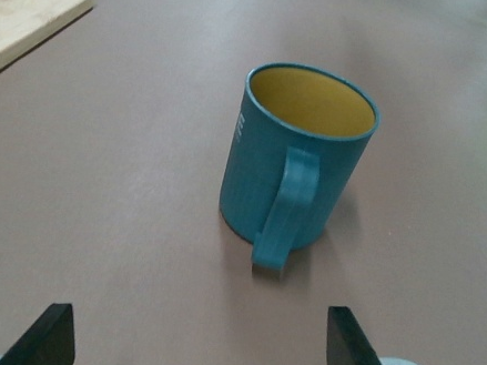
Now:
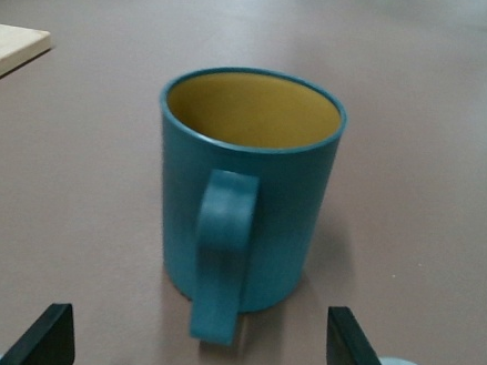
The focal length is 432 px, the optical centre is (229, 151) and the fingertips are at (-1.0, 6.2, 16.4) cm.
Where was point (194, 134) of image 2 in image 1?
[272, 117]
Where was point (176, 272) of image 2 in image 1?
[237, 220]
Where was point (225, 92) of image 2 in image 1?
[291, 84]
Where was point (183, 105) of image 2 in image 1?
[262, 91]
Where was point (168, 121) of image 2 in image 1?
[250, 103]
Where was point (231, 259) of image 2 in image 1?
[298, 213]
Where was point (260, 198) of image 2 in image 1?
[320, 171]
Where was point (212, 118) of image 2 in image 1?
[282, 103]
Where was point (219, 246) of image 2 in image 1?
[293, 203]
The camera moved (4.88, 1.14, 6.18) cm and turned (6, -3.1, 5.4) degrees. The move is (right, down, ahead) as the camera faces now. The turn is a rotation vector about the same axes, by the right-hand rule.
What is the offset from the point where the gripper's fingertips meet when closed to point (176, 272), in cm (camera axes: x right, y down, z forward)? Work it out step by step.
Match in image 1: (237, 220)
Lens distortion: small
Without the rotation = (237, 220) rotated by (-6, 3.1, -5.4) degrees = (270, 265)
Shift in x = 270 - 176 = 94 px
Pixels from centre = 270 - 229 = 41 px
Depth = (focal length * move right - pixels from centre * move ahead) / shift = (432 * 4.88 - 41 * 6.18) / 94 = (2108.16 - 253.38) / 94 = 1854.78 / 94 = 19.7 cm
Right of the camera = (x - centre x) * depth / focal length = (176 - 229) * 19.7 / 432 = -2.4 cm
Down from the camera = (y - centre y) * depth / focal length = (272 - 151) * 19.7 / 432 = 5.5 cm
From the fingertips = (right, down, depth) - fingertips = (-2.4, 5.5, 19.7) - (-1.0, 6.2, 16.4) = (-1.4, -0.7, 3.3) cm
If I closed now, would that point be between the fingertips? no
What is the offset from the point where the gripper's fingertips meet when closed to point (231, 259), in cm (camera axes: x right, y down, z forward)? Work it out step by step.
Match in image 1: (298, 213)
Lens distortion: small
Without the rotation = (298, 213) rotated by (-6, 3.1, -5.4) degrees = (332, 253)
Shift in x = 332 - 231 = 101 px
Pixels from centre = 332 - 229 = 103 px
Depth = (focal length * move right - pixels from centre * move ahead) / shift = (432 * 4.88 - 103 * 6.18) / 101 = (2108.16 - 636.54) / 101 = 1471.62 / 101 = 14.6 cm
Right of the camera = (x - centre x) * depth / focal length = (231 - 229) * 14.6 / 432 = 0.1 cm
Down from the camera = (y - centre y) * depth / focal length = (259 - 151) * 14.6 / 432 = 3.6 cm
From the fingertips = (right, down, depth) - fingertips = (0.1, 3.6, 14.6) - (-1.0, 6.2, 16.4) = (1.1, -2.6, -1.8) cm
If I closed now, would that point be between the fingertips? no
